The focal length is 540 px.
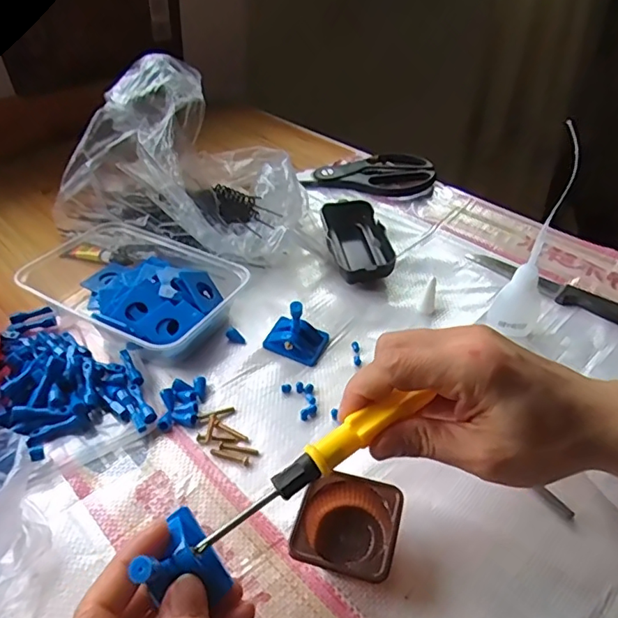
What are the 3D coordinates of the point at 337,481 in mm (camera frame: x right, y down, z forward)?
(16, 99, 310)

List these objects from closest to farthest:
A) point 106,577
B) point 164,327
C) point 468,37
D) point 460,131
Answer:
point 106,577 < point 164,327 < point 468,37 < point 460,131

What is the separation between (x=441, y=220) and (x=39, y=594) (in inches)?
18.07

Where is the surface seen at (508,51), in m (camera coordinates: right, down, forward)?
(0.518, -0.668, 1.400)

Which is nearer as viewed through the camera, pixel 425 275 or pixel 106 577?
pixel 106 577

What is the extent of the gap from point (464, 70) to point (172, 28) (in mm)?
909

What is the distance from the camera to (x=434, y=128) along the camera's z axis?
4.859 feet

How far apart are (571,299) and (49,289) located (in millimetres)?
462

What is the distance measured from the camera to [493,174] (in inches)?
61.73

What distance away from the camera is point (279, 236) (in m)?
0.460

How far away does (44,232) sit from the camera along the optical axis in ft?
1.862

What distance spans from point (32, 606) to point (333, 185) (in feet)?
1.552

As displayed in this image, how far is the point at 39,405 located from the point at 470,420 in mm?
288

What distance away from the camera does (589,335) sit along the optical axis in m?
0.427

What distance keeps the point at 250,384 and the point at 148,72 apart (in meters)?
0.300

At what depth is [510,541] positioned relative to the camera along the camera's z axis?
1.000 feet

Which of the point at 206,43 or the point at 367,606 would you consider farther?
the point at 206,43

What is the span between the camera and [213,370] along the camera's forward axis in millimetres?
415

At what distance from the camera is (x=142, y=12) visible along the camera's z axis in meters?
0.727

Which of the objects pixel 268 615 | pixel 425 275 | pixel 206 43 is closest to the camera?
pixel 268 615

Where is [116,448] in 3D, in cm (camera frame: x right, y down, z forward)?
(-13.0, 9.4, 36.4)

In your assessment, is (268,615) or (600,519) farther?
(600,519)

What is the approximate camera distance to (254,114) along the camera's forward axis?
0.787m
